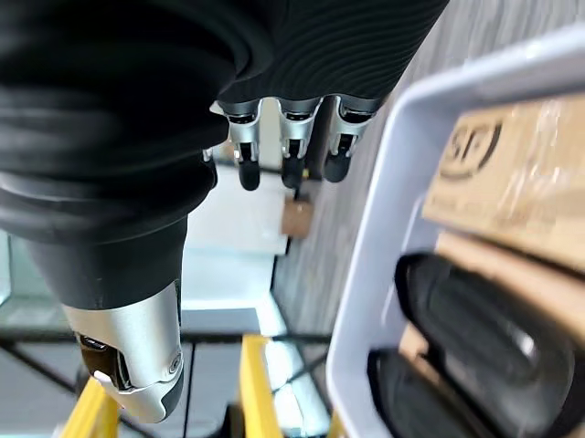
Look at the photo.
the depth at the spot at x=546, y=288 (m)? Its depth is about 0.279 m.
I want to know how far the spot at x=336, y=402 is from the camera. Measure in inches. Depth: 19.6 in.
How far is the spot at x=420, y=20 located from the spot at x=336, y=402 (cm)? Somewhere around 55.5 cm.
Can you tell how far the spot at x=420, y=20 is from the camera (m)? Estimated at 0.067 m.
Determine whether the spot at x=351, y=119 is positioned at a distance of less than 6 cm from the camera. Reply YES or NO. NO
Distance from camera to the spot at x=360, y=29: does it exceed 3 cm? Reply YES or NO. YES
